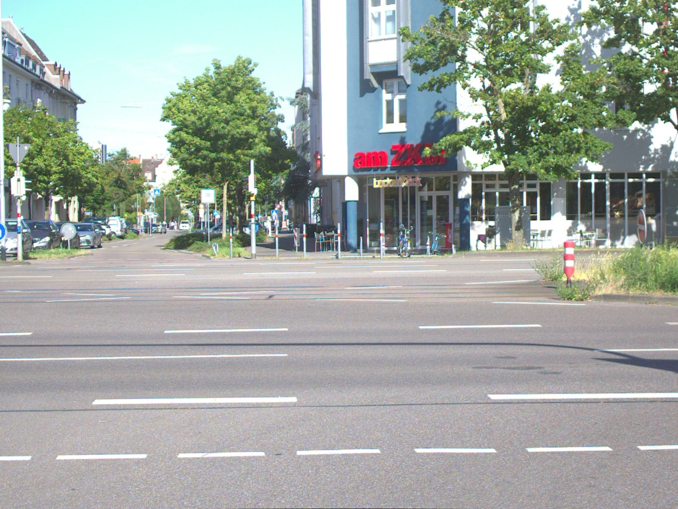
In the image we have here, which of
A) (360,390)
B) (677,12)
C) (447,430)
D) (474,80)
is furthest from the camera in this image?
(677,12)

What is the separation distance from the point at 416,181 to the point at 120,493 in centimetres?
4826

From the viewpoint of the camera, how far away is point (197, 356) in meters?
14.5

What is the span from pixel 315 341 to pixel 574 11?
136ft

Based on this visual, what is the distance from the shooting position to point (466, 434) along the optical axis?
31.2ft

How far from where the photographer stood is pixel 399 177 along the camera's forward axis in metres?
56.2

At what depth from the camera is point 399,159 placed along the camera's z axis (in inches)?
2201

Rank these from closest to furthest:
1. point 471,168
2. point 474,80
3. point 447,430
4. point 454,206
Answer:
point 447,430, point 474,80, point 471,168, point 454,206

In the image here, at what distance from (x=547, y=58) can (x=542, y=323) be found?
38.0 metres

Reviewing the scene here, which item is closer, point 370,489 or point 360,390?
point 370,489

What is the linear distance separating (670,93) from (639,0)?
11.3 feet

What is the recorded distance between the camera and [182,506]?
740 centimetres

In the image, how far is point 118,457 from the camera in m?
8.79

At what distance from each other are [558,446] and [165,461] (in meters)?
2.45

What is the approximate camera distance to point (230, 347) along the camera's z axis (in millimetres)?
15307

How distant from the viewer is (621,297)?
21.0 metres

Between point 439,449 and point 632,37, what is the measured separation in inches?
1811

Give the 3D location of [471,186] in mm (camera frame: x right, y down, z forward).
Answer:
(5058, -2568, 55309)

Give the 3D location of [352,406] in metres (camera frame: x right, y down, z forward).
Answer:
(0.10, 1.12, 10.86)

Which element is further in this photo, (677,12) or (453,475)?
(677,12)

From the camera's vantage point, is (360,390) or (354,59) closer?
(360,390)

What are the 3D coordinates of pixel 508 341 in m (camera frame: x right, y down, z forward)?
(1.84, 0.93, 15.74)

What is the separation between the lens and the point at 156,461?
8.64 metres
